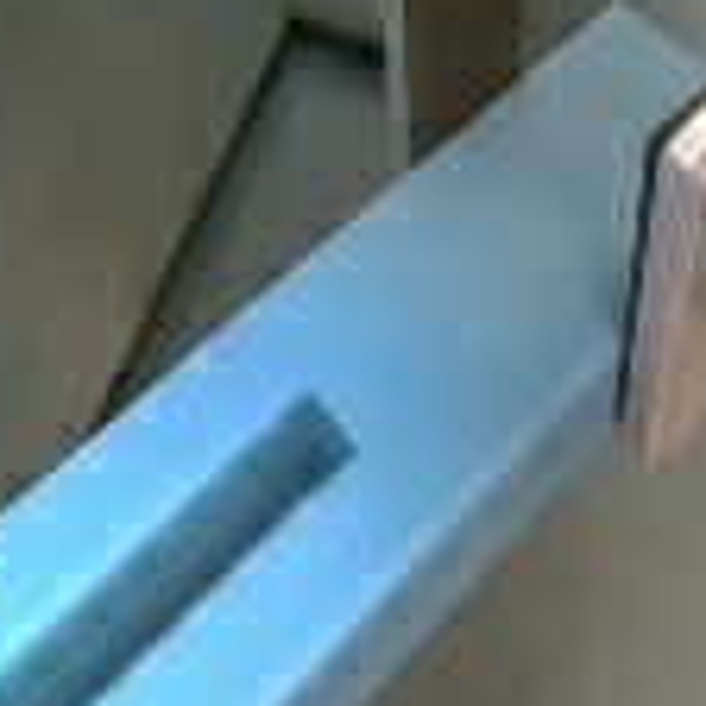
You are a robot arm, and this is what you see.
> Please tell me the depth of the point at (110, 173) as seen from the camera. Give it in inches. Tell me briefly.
In camera coordinates, the point at (110, 173) has a depth of 10.5 inches.
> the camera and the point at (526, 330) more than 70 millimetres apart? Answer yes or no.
yes
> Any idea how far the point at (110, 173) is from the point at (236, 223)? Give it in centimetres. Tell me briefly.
The point at (236, 223) lies at a distance from the point at (110, 173) of about 3.8 centimetres.
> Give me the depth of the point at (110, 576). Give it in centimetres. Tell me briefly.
From the lens, the point at (110, 576) is about 13.0 centimetres away.
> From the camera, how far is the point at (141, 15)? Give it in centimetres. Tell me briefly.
The distance between the lens and the point at (141, 15) is 28.0 centimetres.
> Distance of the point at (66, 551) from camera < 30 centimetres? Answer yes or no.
yes
